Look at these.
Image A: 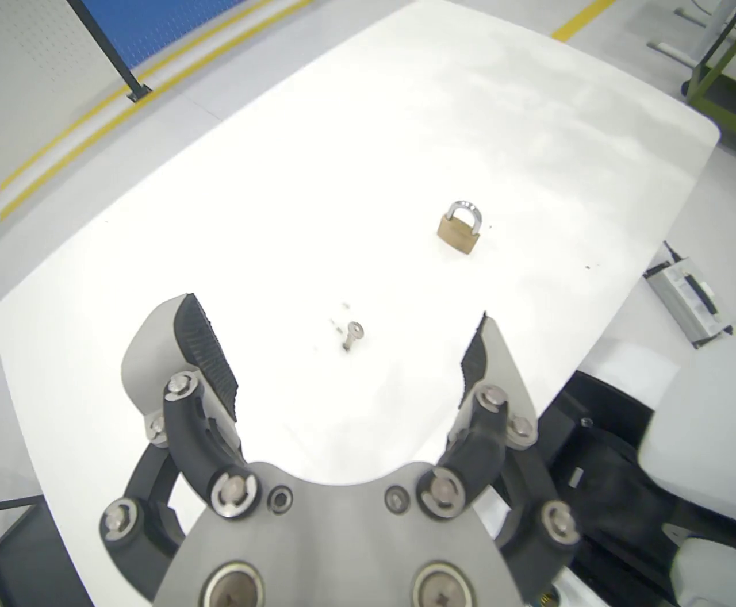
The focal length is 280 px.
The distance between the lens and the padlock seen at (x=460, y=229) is 29 cm.
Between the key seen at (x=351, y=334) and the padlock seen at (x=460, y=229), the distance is 16 cm.
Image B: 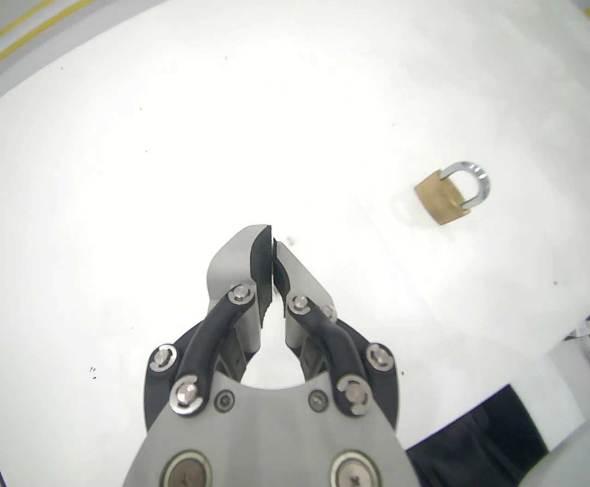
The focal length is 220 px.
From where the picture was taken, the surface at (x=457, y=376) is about 18 cm away.
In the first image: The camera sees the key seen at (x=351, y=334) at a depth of 29 cm.
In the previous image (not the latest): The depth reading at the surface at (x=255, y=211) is 37 cm.
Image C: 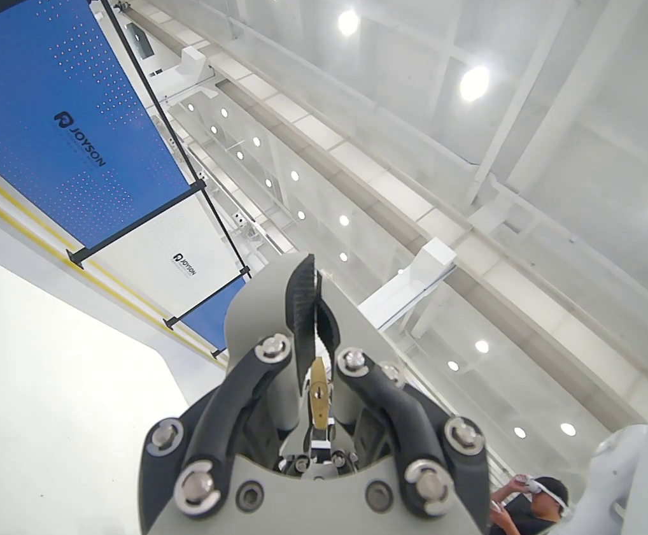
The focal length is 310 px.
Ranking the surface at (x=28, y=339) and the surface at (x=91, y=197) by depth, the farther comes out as the surface at (x=91, y=197).
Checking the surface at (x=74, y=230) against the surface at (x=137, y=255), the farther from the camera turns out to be the surface at (x=137, y=255).
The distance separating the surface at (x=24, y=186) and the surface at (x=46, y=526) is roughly 233 cm.
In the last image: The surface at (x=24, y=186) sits 176 cm from the camera.
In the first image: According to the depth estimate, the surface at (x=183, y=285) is 34 cm from the camera.
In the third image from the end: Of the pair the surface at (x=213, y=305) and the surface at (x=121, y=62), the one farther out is the surface at (x=121, y=62).
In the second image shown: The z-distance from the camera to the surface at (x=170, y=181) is 23 cm.
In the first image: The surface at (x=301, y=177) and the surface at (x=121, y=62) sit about 200 cm from each other.
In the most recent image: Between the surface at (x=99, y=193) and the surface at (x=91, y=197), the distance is 5 cm.
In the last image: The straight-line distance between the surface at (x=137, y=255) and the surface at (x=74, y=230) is 54 cm.
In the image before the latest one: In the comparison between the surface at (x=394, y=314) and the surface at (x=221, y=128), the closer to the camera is the surface at (x=394, y=314).
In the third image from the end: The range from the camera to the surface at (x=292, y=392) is 28 cm.
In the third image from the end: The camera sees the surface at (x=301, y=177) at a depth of 38 cm.
